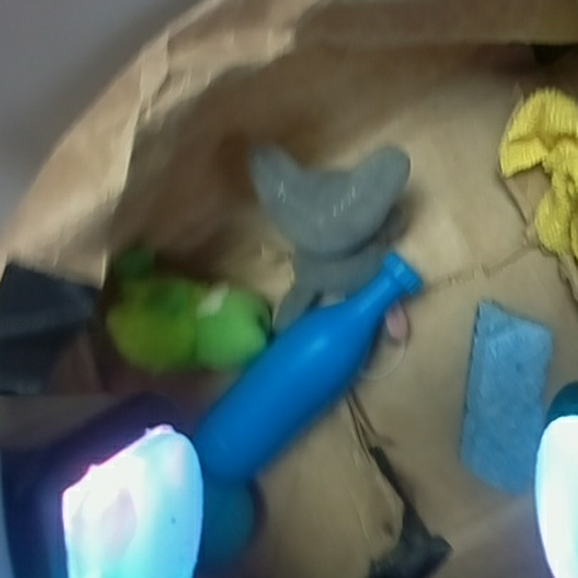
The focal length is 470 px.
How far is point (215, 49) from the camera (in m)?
0.13
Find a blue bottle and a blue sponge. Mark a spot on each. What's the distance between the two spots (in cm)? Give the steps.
Blue bottle: at (311, 365), depth: about 17.4 cm
Blue sponge: at (513, 348), depth: about 18.0 cm
Gap across the image: about 7.7 cm
Depth gap = 18.0 - 17.4 = 0.6 cm
Distance = sqrt(gap across the image^2 + depth gap^2) = sqrt(7.7^2 + 0.6^2) = 7.7 cm
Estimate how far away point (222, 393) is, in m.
0.20
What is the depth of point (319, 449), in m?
0.20
